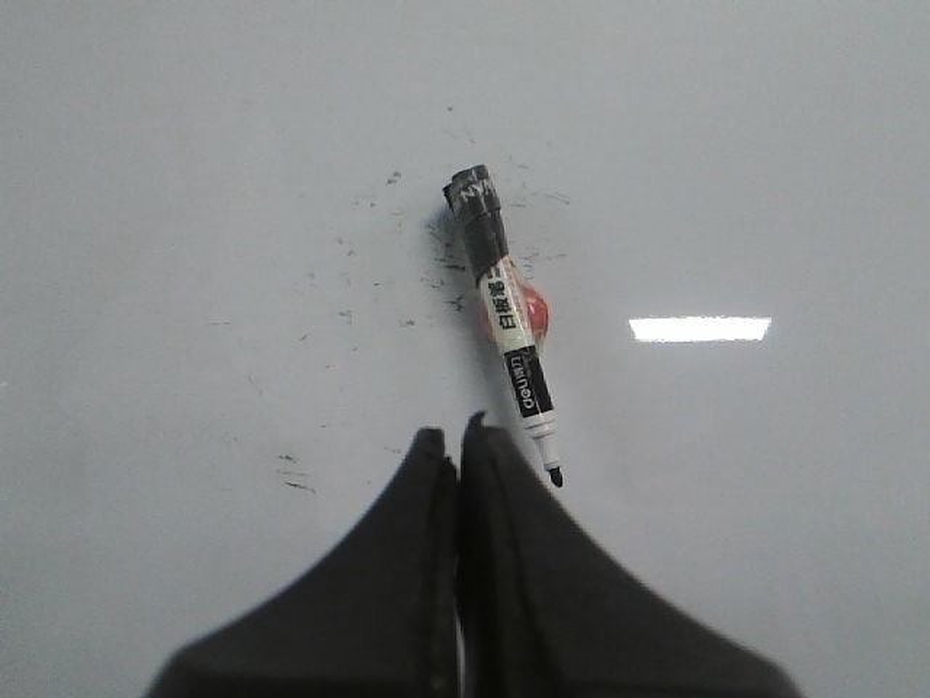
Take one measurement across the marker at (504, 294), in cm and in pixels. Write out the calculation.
True span ~ 12.1 cm
Edges: (462, 170), (556, 446)
Span in the image = sqrt((556 - 462)**2 + (446 - 170)**2) = 292 px
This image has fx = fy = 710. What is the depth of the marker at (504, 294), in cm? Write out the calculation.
Distance = focal length * true span / span in the image = 710 * 12.1 / 292 = 29.4 cm
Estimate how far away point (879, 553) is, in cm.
31.7
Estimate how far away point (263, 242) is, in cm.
32.7
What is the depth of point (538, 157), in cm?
33.1
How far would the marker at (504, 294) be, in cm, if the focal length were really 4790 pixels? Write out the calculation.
Distance = focal length * true span / span in the image = 4790 * 12.1 / 292 = 198.5 cm
